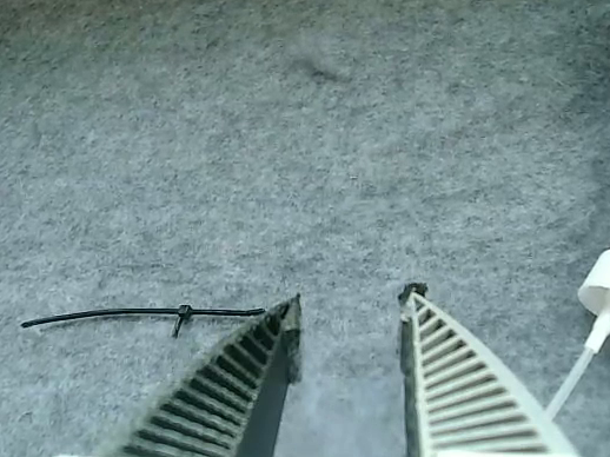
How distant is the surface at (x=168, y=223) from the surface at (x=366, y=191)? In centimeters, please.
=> 9.2 cm
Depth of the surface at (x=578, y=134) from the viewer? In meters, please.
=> 0.215 m
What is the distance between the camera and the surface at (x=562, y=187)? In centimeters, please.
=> 20.5 cm
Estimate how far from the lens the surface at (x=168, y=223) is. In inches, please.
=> 9.7 in
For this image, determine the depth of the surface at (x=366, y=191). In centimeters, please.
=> 22.7 cm
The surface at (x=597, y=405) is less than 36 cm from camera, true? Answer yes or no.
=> yes
